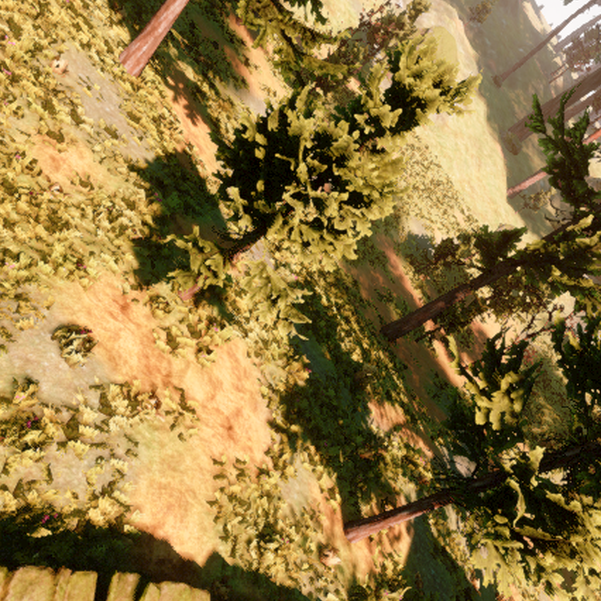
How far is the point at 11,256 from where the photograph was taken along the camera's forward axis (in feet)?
22.6

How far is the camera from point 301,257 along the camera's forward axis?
8.47m

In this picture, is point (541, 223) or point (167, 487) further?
point (541, 223)

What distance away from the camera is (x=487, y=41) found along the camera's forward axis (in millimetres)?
58608

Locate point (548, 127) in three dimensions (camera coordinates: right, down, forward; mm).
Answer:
(30040, -20583, 59094)

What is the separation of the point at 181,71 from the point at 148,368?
484 inches

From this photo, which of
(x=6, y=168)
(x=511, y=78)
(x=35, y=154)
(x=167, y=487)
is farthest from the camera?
(x=511, y=78)

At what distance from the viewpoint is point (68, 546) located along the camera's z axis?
5079mm

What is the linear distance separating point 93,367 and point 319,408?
5.90 meters

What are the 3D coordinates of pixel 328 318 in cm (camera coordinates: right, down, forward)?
(86, 66, 1478)

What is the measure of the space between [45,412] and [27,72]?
7.56m

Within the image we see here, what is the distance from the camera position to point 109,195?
367 inches

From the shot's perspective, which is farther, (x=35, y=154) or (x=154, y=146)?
(x=154, y=146)

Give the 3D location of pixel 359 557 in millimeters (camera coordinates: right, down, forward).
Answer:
(1230, 5475, 9052)

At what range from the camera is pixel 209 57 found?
18.1 metres

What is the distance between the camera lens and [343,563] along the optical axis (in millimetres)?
8612

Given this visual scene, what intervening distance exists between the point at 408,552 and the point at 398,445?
130 inches

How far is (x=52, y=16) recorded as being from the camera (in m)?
11.1

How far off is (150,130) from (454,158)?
32109 mm

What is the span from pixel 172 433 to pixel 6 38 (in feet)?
27.9

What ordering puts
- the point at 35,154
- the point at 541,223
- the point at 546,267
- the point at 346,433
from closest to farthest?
the point at 35,154
the point at 346,433
the point at 546,267
the point at 541,223

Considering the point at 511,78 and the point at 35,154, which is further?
the point at 511,78

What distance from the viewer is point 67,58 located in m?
10.8
